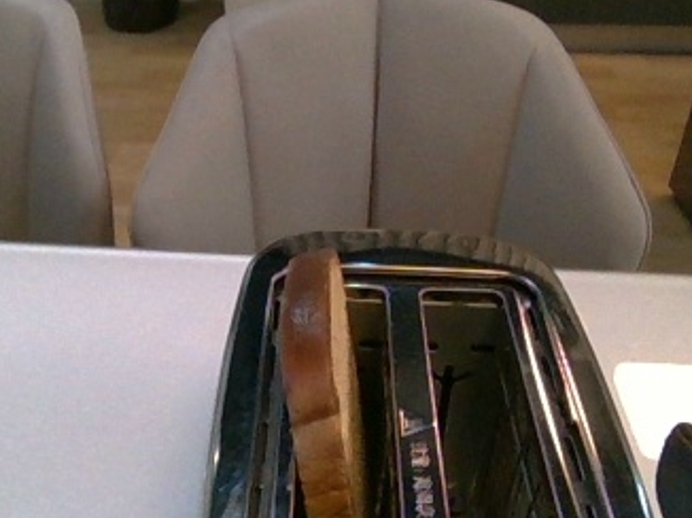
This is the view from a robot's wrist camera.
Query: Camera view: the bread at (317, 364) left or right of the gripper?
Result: right
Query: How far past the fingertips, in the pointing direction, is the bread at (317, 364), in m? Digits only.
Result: 0.160
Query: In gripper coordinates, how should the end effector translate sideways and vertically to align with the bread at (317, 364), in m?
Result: 0.018 to the right; 0.109 down
